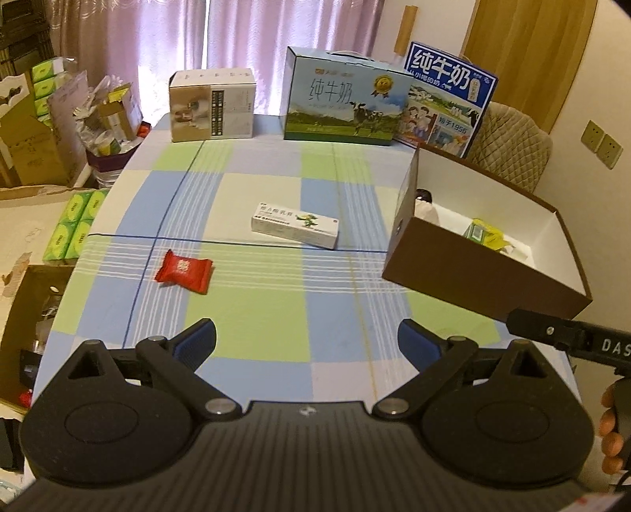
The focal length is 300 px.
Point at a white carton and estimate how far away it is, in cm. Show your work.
Pixel: (270, 219)
Endpoints: (253, 215), (337, 235)
Span in pixels = sqrt((337 - 253)^2 + (235 - 215)^2) = 86 px
Actual span: about 12.5 cm
Distance from the camera = focal length * actual span / span in pixels = 300 * 12.5 / 86 = 43.6 cm
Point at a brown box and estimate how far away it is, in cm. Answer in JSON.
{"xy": [432, 260], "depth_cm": 35.9}
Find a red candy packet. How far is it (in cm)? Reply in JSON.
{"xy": [189, 272], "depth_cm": 34.6}
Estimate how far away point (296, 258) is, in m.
0.417
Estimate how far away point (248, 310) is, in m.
0.349
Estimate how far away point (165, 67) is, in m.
1.193
